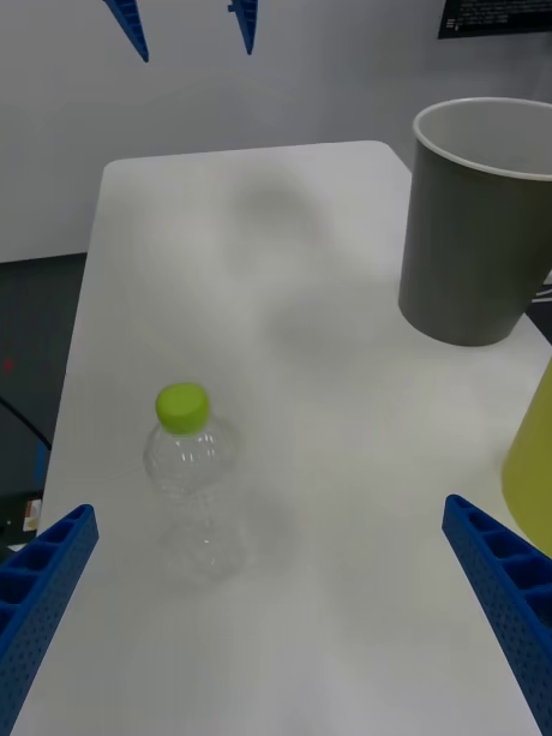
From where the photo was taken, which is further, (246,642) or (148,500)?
(148,500)

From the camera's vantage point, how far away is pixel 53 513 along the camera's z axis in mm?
427

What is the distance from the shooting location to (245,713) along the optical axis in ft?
1.07

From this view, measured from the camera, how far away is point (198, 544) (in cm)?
41.4

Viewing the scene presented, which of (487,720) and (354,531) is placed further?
(354,531)

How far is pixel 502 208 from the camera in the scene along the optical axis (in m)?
0.44

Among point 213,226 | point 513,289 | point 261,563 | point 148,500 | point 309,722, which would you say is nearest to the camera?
point 309,722

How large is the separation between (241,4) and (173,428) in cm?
46.5

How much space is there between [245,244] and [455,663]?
24.11 inches

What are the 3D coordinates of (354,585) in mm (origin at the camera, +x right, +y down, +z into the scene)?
(66, 183, 392)

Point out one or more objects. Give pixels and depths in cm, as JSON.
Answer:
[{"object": "plastic bottle", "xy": [192, 489], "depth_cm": 28.8}]

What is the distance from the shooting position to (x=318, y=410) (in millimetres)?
524

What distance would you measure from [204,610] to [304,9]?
1.80m

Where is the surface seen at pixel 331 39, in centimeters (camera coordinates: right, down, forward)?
(18.9, -111.9, 161.1)

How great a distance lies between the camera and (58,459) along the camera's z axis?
46.8 cm

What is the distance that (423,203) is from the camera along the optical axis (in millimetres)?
506

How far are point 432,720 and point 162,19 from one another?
1.83m

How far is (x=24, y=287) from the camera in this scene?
6.044 feet
